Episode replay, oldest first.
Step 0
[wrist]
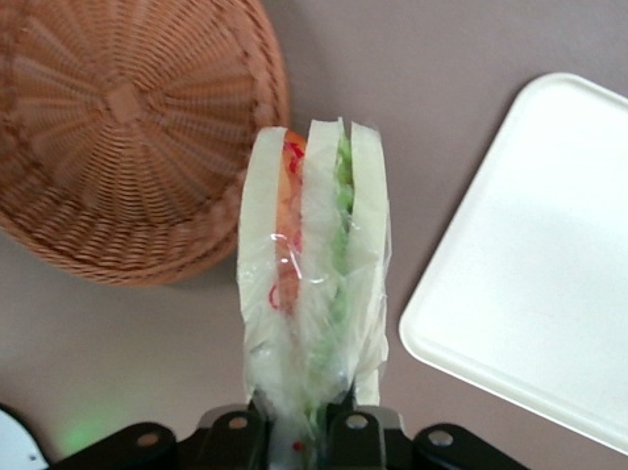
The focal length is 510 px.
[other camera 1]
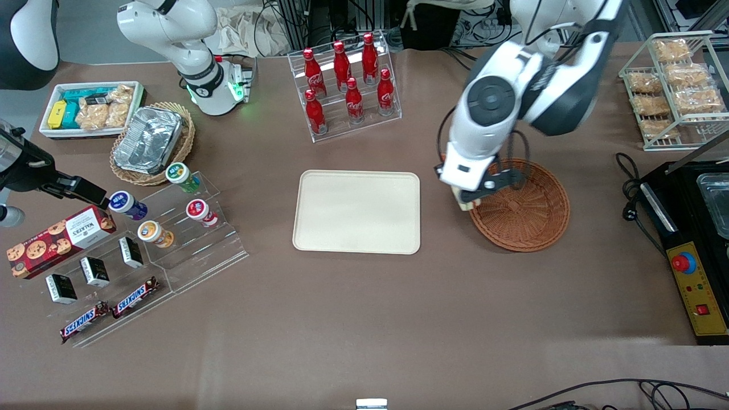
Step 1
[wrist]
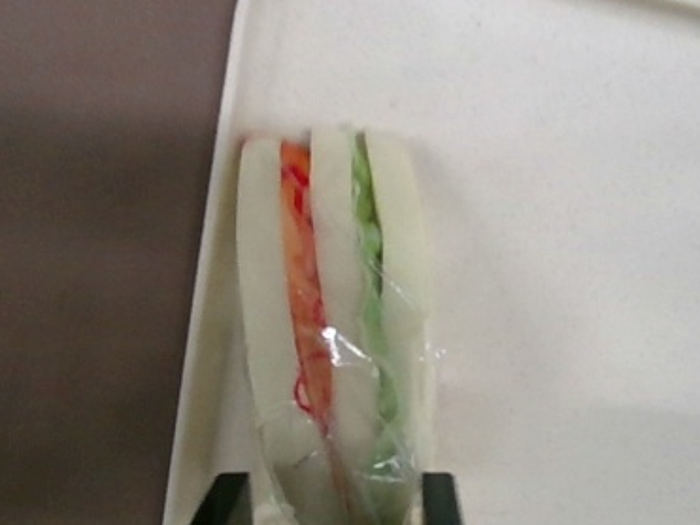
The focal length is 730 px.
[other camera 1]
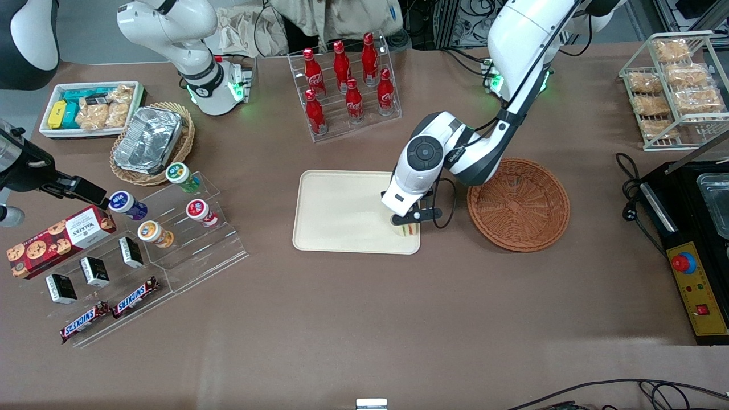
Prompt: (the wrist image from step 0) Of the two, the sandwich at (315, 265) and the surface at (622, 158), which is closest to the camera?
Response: The sandwich at (315, 265)

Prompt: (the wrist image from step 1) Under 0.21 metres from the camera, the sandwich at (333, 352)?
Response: Yes

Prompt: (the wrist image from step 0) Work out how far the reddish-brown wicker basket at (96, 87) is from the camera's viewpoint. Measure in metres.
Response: 0.428 metres

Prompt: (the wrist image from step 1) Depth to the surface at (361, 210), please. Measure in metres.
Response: 0.199 metres

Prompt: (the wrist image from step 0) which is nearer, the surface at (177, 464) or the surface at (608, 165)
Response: The surface at (177, 464)

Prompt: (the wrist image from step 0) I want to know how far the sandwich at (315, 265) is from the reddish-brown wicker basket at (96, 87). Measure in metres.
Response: 0.369 metres

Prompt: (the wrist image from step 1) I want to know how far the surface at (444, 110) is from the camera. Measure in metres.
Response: 0.220 metres

